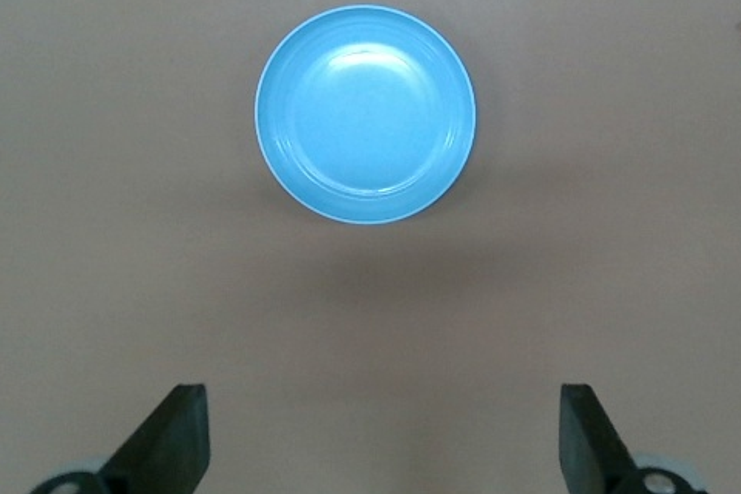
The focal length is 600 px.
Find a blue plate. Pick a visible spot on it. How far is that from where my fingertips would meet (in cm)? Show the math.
Where the fingertips would meet: at (385, 396), depth ≈ 16.4 cm
Blue plate: at (365, 110), depth ≈ 55.5 cm
Ahead = object depth − fingertip depth = 55.5 − 16.4 = 39.1 cm
Right of the fingertips ≈ -4.3 cm
Down from the fingertips ≈ -11.8 cm
Straight-line distance = √(ahead² + right² + down²) = √(39.1² + (-4.3)² + (-11.8)²) = 41.1 cm
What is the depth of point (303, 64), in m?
0.54
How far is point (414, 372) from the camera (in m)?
0.61
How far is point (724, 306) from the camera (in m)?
0.61
